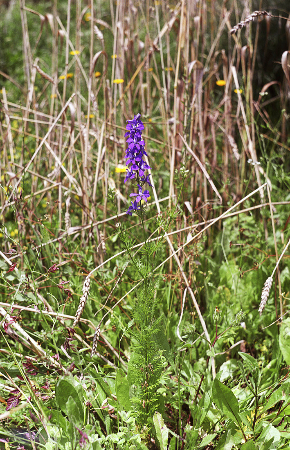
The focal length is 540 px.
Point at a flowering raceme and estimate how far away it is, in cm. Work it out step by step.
Position in the image: (136, 162)
Endpoints: (134, 116), (138, 210)
Span in pixels = sqrt((138 - 134)^2 + (210 - 116)^2) = 94 px
Physical span ≈ 13.2 cm
Depth = focal length * physical span / span in pixels = 540 * 13.2 / 94 = 75.8 cm
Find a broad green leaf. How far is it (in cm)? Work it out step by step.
Position in the image: (225, 401)
Endpoints: (213, 379), (239, 424)
Span in pixels = sqrt((239 - 213)^2 + (424 - 379)^2) = 52 px
Physical span ≈ 7.9 cm
Depth = focal length * physical span / span in pixels = 540 * 7.9 / 52 = 82.0 cm
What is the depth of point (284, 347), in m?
0.95
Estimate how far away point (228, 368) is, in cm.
97.2
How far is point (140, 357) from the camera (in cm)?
83.1
